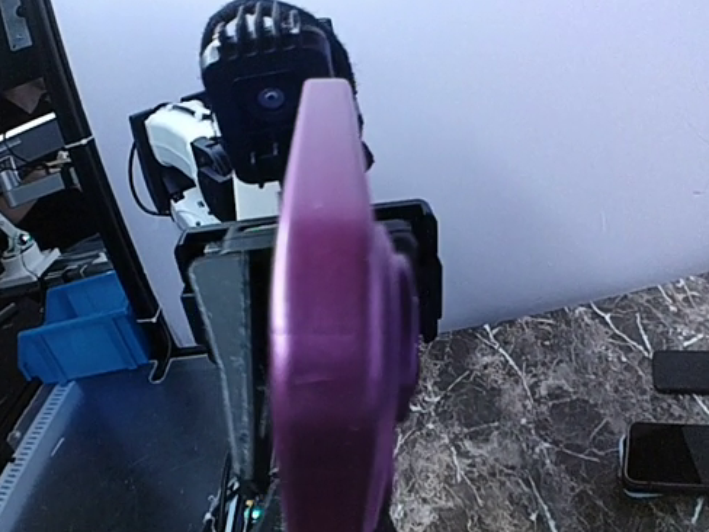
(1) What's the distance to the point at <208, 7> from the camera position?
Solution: Close to 51 centimetres.
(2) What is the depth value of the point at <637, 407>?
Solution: 49 centimetres, roughly.
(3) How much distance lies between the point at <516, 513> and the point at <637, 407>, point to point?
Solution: The distance is about 19 centimetres.
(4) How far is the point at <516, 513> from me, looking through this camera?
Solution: Estimated at 42 centimetres.
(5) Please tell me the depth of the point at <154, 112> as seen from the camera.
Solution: Close to 47 centimetres.
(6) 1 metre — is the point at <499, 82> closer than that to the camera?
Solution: Yes.
